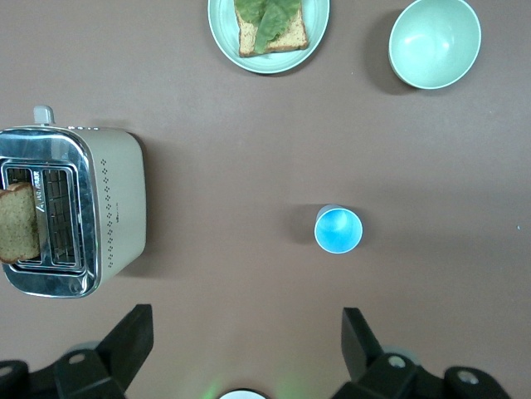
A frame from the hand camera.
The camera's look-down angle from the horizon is 78 degrees.
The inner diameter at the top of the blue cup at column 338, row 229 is 6.9 cm.
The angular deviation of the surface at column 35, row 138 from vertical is 82 degrees.
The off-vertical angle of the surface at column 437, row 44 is 76 degrees.
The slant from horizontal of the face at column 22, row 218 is 72 degrees.
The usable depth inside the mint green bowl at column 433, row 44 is 4.5 cm.
